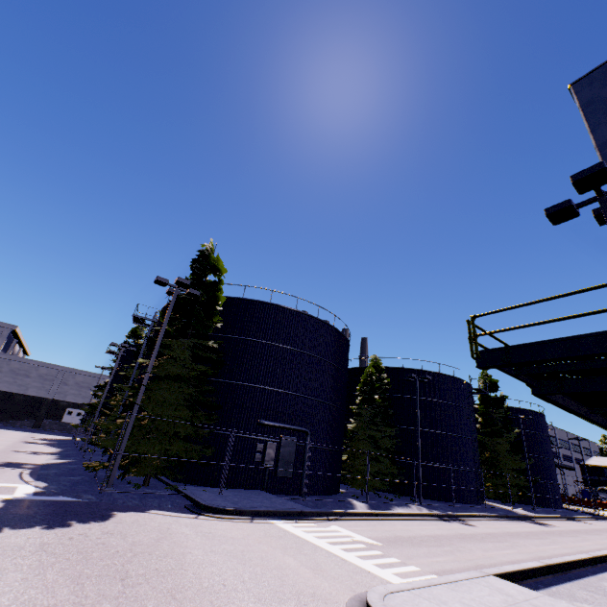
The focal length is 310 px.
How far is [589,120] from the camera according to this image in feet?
32.1

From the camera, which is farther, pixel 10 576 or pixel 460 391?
pixel 460 391

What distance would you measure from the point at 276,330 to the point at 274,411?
5.56 meters

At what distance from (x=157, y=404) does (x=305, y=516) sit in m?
8.87

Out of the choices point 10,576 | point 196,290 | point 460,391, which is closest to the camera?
point 10,576

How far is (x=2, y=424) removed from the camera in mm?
49904

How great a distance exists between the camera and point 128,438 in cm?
1475

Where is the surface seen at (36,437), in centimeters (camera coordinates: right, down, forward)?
(-3269, 1659, 3751)

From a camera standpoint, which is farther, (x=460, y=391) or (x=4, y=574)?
(x=460, y=391)

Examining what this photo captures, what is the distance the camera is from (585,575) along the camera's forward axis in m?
11.8

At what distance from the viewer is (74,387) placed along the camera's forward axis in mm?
57162

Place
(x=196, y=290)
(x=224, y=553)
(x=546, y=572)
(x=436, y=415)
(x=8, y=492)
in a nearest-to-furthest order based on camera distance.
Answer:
(x=224, y=553)
(x=546, y=572)
(x=8, y=492)
(x=196, y=290)
(x=436, y=415)

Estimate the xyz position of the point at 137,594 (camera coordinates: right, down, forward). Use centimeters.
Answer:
(-299, 528, 551)

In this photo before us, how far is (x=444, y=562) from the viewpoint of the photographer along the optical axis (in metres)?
10.1

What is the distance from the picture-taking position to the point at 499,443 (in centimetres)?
3948

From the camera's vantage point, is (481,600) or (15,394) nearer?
(481,600)

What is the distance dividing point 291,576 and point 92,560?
4.42 m

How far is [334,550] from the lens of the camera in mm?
9697

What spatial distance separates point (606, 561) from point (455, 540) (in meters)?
6.71

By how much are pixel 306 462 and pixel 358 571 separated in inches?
418

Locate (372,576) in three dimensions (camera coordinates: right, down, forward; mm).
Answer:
(1785, 7146, 7976)

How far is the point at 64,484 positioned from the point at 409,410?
94.1 feet

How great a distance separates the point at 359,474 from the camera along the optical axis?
965 inches
